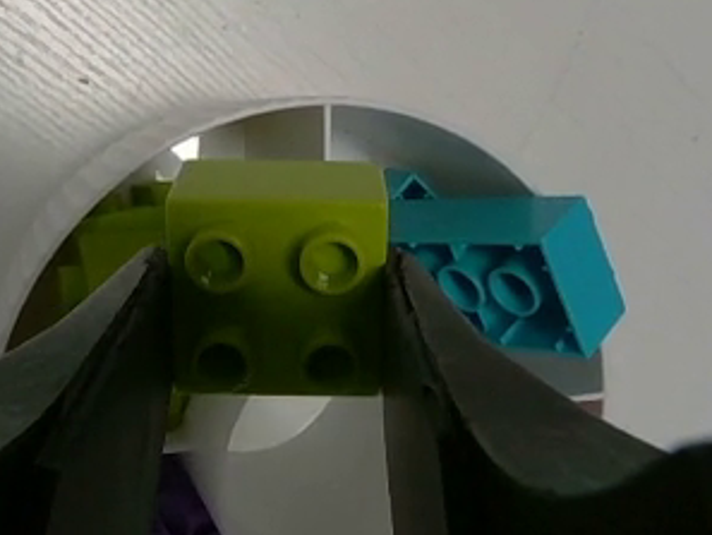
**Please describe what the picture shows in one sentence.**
A gripper with dark fingers holds a lime green toy brick above a round, white, divided container in which other toy bricks, including a teal one, can be seen.

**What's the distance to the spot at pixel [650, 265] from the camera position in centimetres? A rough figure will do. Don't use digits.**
thirty-six centimetres

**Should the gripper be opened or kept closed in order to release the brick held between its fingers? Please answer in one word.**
Opened

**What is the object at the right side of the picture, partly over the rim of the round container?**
It is a teal toy brick with its hollow underside visible.

